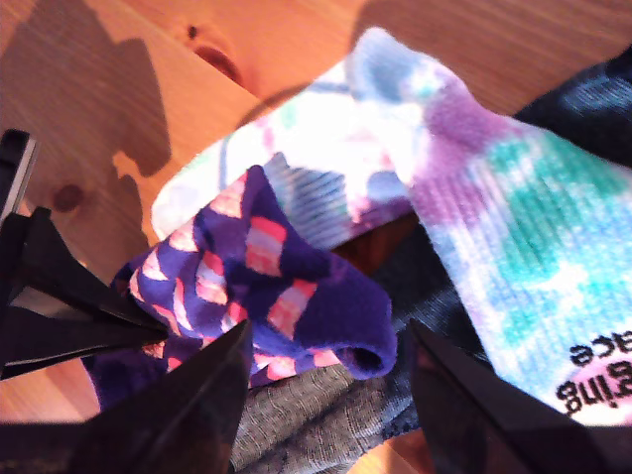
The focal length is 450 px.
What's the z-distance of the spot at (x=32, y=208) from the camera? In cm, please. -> 29.8 centimeters.
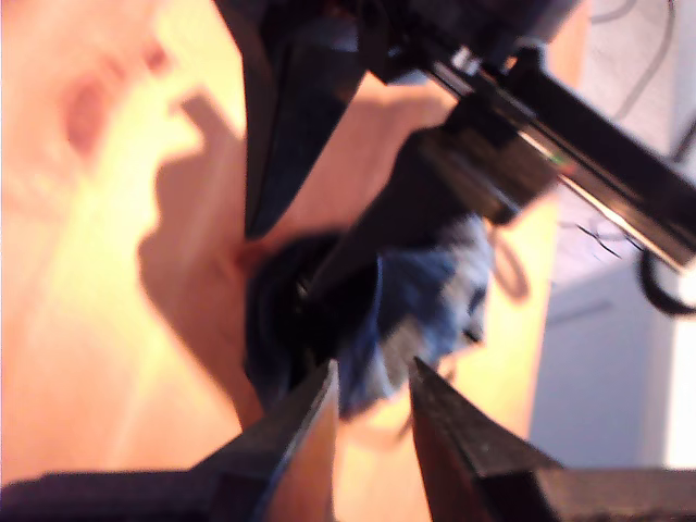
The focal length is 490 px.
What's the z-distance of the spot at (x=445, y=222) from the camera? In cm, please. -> 11.9 centimeters.
